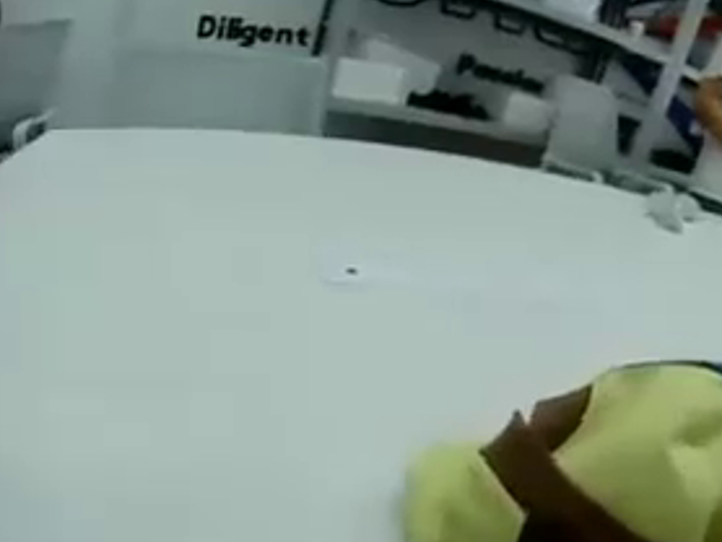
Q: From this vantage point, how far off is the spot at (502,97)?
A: As far as I can tell, the spot at (502,97) is 2358 mm from the camera.
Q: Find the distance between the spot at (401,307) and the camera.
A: The image puts the spot at (401,307) at a depth of 420 mm.
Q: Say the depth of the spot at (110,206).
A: The camera is separated from the spot at (110,206) by 551 mm.
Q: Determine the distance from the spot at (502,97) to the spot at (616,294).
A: The distance separating the spot at (502,97) and the spot at (616,294) is roughly 2030 mm.
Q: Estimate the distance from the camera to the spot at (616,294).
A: From the lens, the spot at (616,294) is about 529 mm away.
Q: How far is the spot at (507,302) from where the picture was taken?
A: From the viewpoint of this photo, the spot at (507,302) is 462 mm away.
